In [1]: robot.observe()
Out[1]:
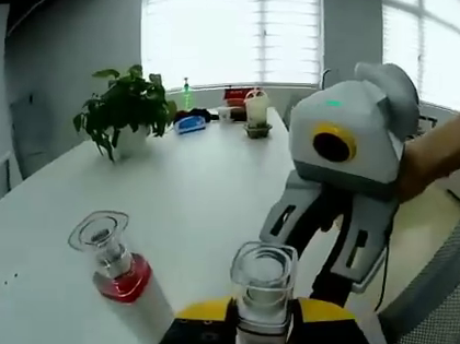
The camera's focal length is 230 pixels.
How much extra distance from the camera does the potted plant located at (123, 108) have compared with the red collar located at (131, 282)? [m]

0.561

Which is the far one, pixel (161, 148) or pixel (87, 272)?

pixel (161, 148)

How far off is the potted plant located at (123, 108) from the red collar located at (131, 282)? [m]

0.691

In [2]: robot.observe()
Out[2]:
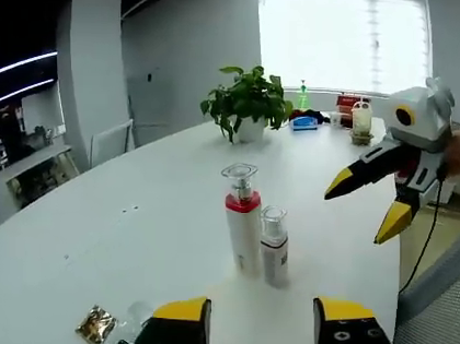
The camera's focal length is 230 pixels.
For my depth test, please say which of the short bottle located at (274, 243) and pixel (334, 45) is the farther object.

pixel (334, 45)

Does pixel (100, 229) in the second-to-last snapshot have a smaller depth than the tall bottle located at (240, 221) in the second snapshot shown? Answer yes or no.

Yes.

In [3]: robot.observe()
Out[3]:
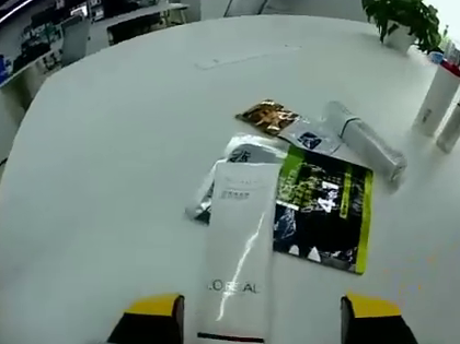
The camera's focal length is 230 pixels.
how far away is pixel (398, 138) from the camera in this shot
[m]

0.265

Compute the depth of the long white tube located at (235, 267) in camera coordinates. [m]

0.143

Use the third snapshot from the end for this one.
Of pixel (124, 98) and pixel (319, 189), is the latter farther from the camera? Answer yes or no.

No.

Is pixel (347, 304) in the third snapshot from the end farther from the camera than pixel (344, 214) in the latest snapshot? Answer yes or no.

Yes.

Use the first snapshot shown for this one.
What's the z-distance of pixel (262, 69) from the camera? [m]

2.091

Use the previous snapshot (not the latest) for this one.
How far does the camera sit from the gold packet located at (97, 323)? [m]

0.250

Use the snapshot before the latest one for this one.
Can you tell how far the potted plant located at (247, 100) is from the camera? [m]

0.893

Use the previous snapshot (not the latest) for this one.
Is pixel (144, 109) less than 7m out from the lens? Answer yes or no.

Yes.

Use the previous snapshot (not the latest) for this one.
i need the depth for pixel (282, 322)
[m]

0.242

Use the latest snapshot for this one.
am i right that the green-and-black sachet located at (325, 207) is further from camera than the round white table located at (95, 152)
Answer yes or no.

No.

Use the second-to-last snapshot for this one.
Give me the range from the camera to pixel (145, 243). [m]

0.432

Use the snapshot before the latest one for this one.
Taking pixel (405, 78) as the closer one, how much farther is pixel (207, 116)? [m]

1.345

